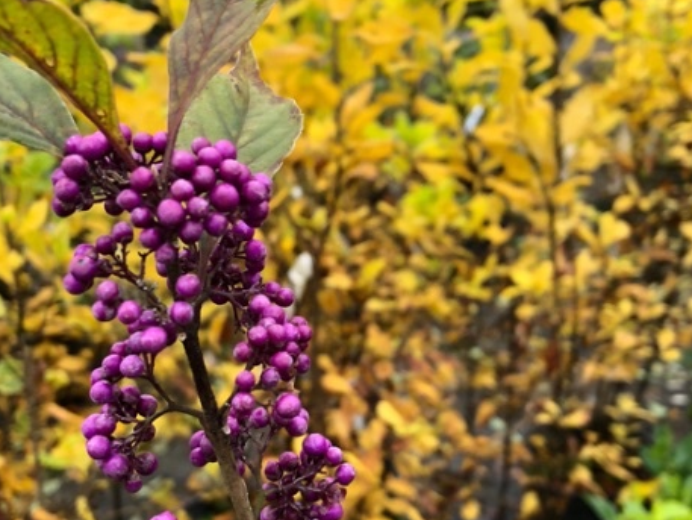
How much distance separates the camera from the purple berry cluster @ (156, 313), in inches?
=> 12.7
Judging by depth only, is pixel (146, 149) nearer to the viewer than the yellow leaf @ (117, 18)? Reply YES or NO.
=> YES
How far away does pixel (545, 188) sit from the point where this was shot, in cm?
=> 96.2
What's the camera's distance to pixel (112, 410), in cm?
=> 32.9
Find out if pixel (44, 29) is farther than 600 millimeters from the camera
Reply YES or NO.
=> NO
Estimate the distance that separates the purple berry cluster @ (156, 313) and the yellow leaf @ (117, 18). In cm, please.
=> 48.8
